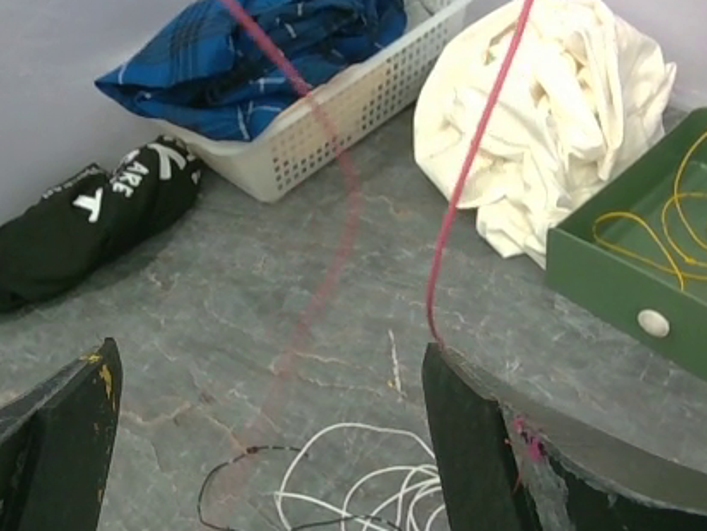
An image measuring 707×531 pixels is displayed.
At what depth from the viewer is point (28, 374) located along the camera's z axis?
580 mm

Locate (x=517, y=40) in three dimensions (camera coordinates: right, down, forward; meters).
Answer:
(0.150, -0.207, 0.635)

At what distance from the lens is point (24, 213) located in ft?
2.222

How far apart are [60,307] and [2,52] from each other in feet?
0.871

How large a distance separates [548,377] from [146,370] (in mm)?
325

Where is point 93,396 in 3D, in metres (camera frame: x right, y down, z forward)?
(-0.050, 0.025, 0.123)

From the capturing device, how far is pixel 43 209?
65.9 cm

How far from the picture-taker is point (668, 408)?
1.555ft

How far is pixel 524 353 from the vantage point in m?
0.520

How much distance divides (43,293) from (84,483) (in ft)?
1.865

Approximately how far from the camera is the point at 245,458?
19.42 inches

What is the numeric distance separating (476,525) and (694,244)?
1.683 feet

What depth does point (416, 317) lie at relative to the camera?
55.8cm

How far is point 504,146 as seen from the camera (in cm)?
58.9

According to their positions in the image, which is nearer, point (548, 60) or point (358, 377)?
point (358, 377)

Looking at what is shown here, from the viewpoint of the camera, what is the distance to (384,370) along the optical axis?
1.731ft

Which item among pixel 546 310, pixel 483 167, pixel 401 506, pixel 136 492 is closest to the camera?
pixel 401 506

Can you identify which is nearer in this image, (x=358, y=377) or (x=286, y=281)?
(x=358, y=377)

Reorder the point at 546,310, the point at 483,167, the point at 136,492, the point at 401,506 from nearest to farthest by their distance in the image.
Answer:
the point at 401,506 < the point at 136,492 < the point at 546,310 < the point at 483,167

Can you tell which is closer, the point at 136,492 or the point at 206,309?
the point at 136,492

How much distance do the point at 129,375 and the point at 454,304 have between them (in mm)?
283

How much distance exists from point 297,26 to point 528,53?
0.701 feet

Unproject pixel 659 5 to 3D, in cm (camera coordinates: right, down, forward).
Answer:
(28.9, -24.6, 66.6)
